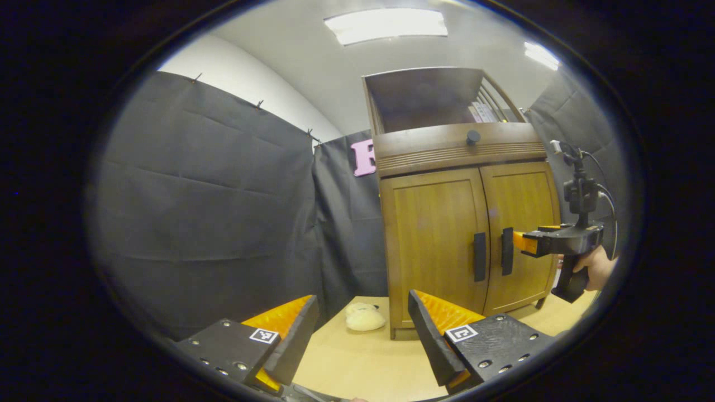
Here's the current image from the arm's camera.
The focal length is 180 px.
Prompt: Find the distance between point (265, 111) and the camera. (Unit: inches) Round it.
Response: Roughly 42 in.

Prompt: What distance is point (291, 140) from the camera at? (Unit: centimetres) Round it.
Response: 129 cm, roughly.

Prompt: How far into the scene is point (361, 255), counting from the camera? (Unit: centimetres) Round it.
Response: I'd say 123 cm.

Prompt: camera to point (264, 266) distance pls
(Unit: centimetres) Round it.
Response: It's roughly 81 cm from the lens.

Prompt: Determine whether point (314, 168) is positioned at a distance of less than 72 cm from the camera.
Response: no

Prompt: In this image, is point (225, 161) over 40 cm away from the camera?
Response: yes

